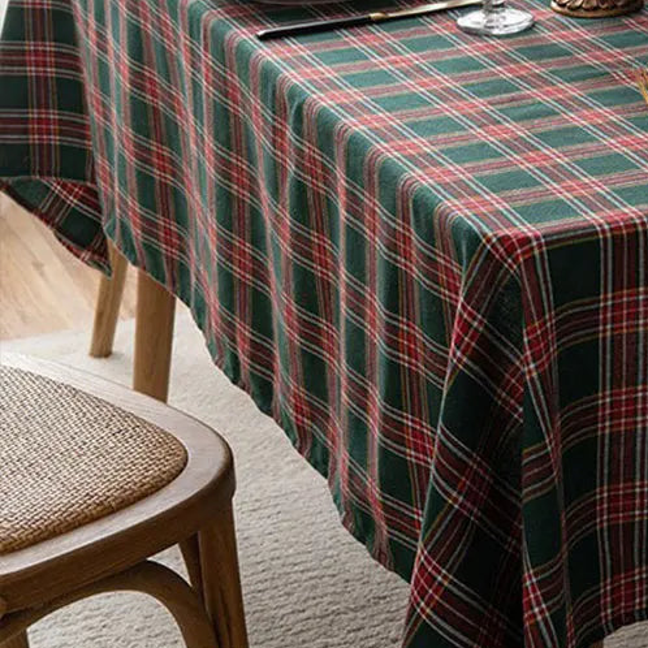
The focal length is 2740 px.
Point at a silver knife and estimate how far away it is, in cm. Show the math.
Position in the image: (363, 18)
Endpoints: (256, 37), (478, 0)
Apparent size = √((478 − 256)² + (37 − 0)²) = 225 px
True size ≈ 22.2 cm
Depth = focal length × true size / apparent size = 2740 × 22.2 / 225 = 270.3 cm
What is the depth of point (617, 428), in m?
2.289
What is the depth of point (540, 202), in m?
2.276
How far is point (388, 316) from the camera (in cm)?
238.1
